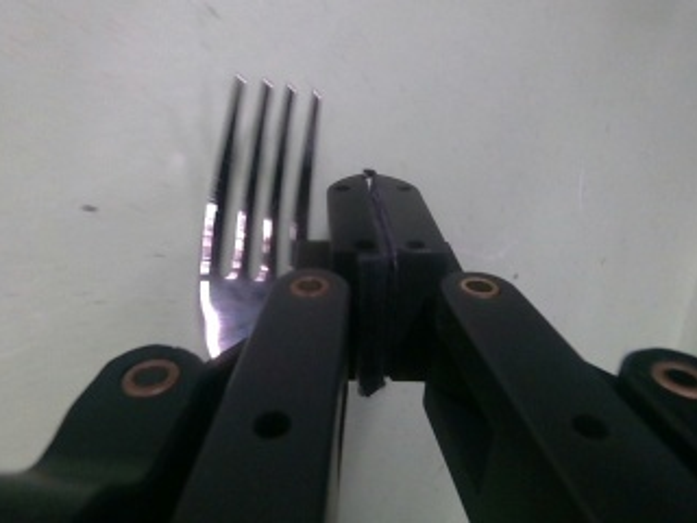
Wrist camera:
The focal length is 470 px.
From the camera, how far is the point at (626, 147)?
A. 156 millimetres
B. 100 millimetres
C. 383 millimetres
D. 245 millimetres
A.
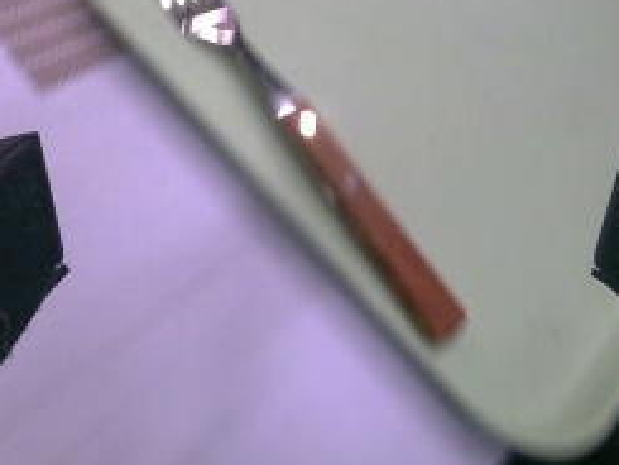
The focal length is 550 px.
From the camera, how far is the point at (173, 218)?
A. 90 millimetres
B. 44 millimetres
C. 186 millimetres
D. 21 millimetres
C.
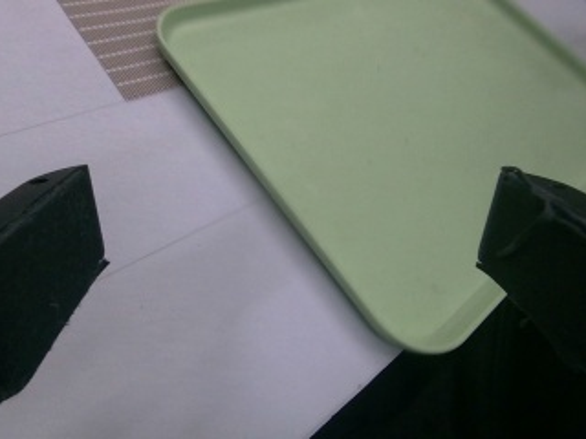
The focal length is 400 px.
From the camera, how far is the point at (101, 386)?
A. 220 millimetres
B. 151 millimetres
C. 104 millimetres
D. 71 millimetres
B.
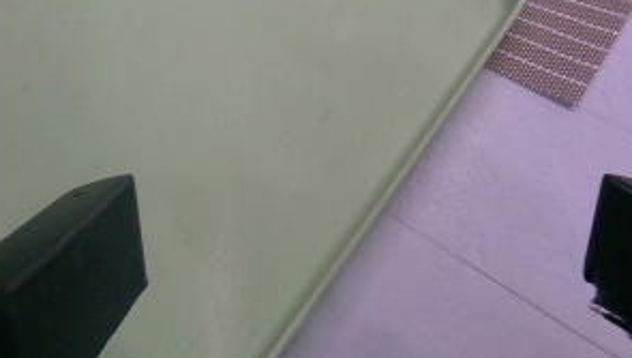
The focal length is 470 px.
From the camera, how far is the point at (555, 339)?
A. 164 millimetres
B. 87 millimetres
A.
